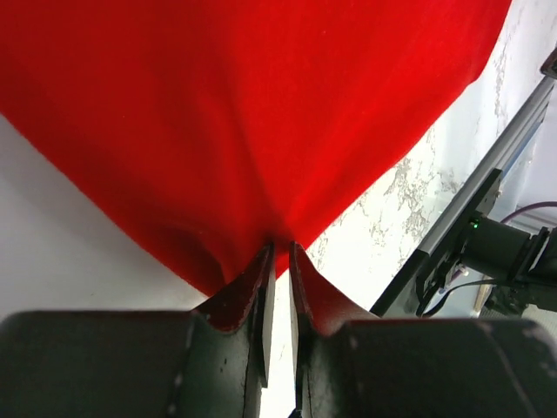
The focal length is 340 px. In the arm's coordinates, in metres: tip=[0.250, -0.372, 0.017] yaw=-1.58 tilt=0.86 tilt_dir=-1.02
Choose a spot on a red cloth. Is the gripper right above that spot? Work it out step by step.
Red cloth: pixel (223, 126)
Where the gripper would land: (273, 249)
Error right in the picture: about -0.022 m
Error up in the picture: about 0.058 m
Picture right, in the arm's axes = (cos(yaw), sin(yaw)) = (cos(-1.58), sin(-1.58)) = (-0.009, -1.000)
Picture up, in the arm's axes = (-sin(yaw), cos(yaw)) = (1.000, -0.009)
Move = error right * picture right + error up * picture up = -0.022 * (-0.009, -1.000) + 0.058 * (1.000, -0.009) = (0.058, 0.021) m
Goal = tip + move = (0.250, -0.372) + (0.058, 0.021) = (0.308, -0.351) m
Length of the move = sqrt(0.058^2 + 0.021^2) = 0.062 m
Lined up (within 0.02 m)? 0.062 >= 0.02, so no
